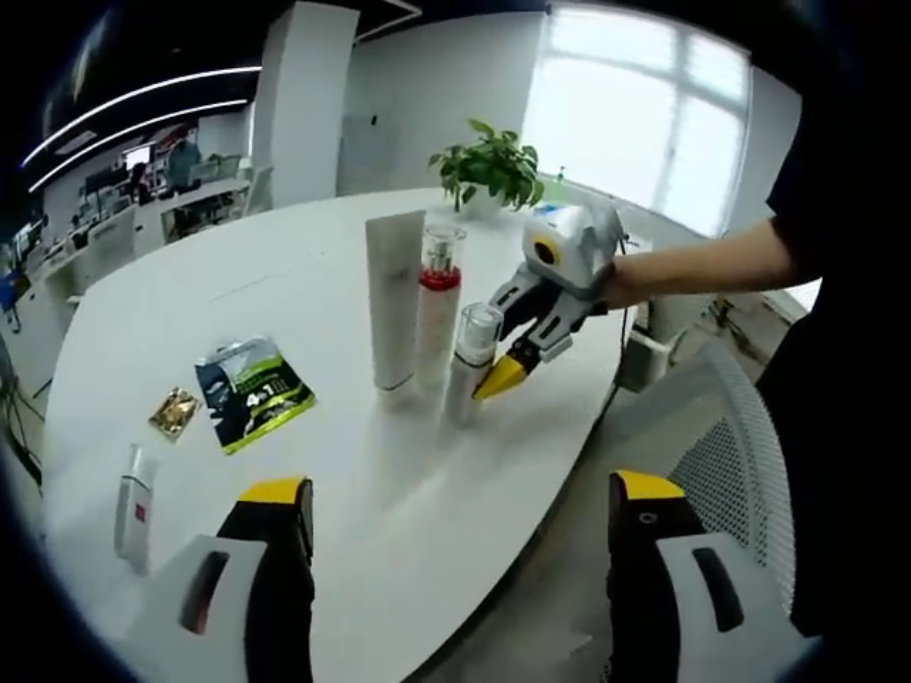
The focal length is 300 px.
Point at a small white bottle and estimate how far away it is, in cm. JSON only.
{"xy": [481, 320], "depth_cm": 22.8}
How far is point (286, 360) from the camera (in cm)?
32.2
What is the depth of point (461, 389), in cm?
26.1
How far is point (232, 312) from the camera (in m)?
0.377
